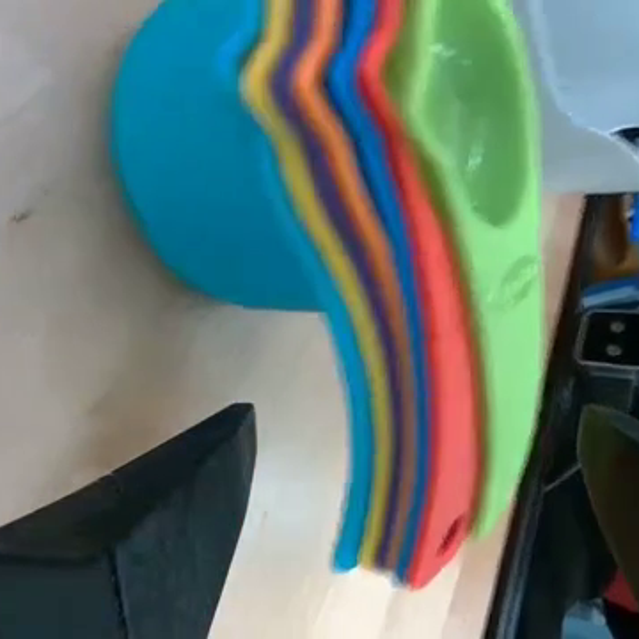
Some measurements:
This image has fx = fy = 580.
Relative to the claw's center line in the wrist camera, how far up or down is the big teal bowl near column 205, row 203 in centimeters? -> Up 3.9 cm
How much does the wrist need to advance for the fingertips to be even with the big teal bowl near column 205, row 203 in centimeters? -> 1.8 cm
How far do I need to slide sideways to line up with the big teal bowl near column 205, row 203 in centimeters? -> Left 4.1 cm
